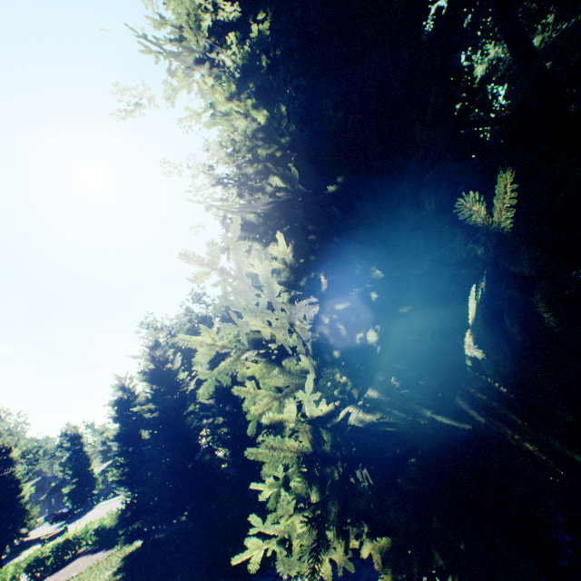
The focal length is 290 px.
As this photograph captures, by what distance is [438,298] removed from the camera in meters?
3.74

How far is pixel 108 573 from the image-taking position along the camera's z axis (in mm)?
18031

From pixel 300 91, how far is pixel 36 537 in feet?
203

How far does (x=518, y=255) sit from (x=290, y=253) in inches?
135

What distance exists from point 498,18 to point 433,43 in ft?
4.33

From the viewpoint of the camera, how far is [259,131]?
5734 mm

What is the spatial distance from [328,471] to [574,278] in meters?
4.78

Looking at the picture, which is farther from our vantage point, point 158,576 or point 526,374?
point 158,576

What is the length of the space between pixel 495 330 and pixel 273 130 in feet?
16.8

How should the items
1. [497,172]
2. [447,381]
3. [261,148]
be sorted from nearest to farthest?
[447,381] < [497,172] < [261,148]

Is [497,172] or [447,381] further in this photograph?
[497,172]

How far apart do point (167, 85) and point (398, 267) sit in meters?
6.01

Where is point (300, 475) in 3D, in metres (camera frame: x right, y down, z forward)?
(0.10, 1.98, 3.12)

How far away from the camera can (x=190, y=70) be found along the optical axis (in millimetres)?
5680

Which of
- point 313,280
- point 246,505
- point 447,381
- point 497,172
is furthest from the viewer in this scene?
point 246,505

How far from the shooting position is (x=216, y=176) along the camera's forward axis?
9.78 meters

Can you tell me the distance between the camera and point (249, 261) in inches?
187

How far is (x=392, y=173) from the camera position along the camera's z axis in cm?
491

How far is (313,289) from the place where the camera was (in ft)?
16.3

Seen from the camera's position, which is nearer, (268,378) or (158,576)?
(268,378)

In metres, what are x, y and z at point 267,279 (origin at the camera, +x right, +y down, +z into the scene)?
(-0.40, -0.20, 5.05)

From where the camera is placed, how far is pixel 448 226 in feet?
20.0

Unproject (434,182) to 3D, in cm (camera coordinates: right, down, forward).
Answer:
(215, -161, 435)
